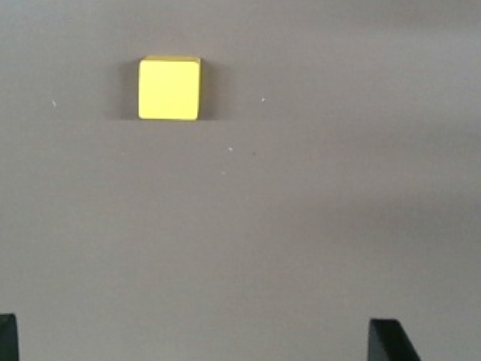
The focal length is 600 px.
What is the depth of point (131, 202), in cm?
57.1
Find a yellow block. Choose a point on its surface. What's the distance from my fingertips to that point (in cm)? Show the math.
Where the fingertips would meet: at (198, 334), depth ≈ 16.4 cm
Yellow block: at (167, 79), depth ≈ 50.1 cm
Ahead = object depth - fingertip depth = 50.1 - 16.4 = 33.7 cm
Right of the fingertips ≈ -4.9 cm
Down from the fingertips ≈ -9.1 cm
Distance = √(ahead² + right² + down²) = √(33.7² + (-4.9)² + (-9.1)²) = 35.2 cm
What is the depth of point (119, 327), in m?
0.60
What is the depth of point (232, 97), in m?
0.55
